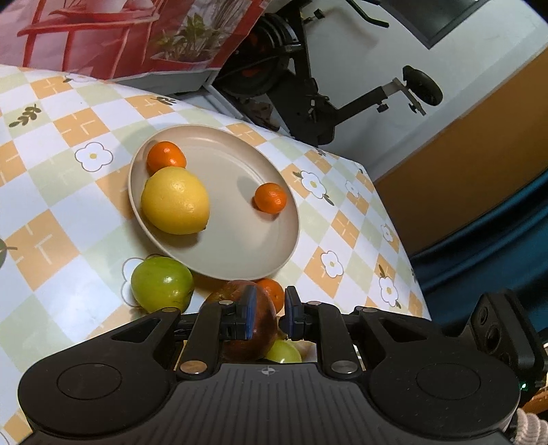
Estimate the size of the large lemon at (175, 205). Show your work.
True size ≈ 5.6 cm
Endpoints: (175, 166), (175, 234)
Size in pixels = 234 − 166 = 68 px
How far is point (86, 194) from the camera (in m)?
0.192
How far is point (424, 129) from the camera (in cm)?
109.7
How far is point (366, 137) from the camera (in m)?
1.281
